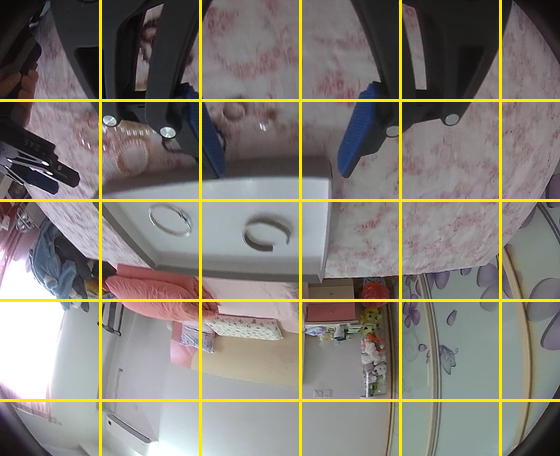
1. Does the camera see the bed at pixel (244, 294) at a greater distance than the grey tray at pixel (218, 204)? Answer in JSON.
{"result": true}
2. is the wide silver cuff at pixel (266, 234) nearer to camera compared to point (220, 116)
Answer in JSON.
{"result": false}
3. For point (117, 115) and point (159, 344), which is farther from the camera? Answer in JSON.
{"result": "point (159, 344)"}
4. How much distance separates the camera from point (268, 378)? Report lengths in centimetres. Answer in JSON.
{"result_cm": 169.1}
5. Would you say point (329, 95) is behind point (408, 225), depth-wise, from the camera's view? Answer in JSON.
{"result": false}
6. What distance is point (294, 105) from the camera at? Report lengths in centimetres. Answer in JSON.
{"result_cm": 15.9}
